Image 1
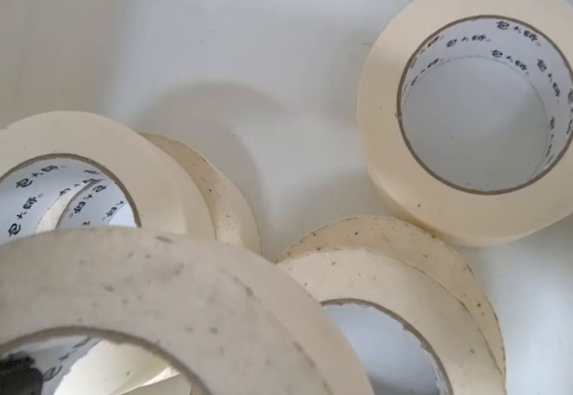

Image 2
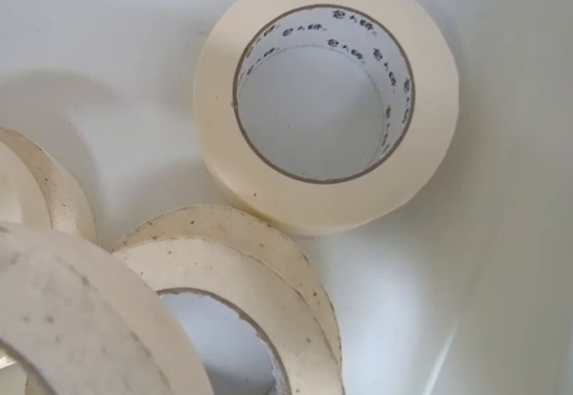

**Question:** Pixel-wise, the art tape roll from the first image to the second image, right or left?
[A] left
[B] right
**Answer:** [A] left

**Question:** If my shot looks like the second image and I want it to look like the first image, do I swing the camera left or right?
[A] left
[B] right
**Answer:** [A] left

